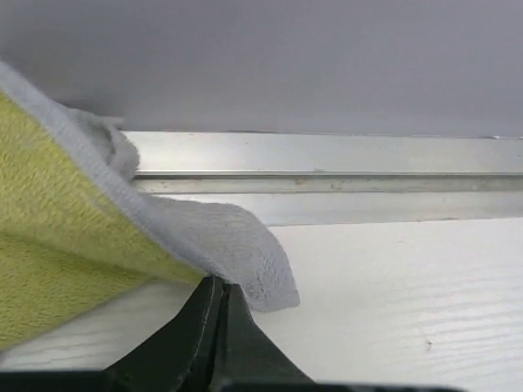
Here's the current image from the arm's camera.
- the towel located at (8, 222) L/R of the fingertips: left
- remaining TCP advance to the towel: 1.5 cm
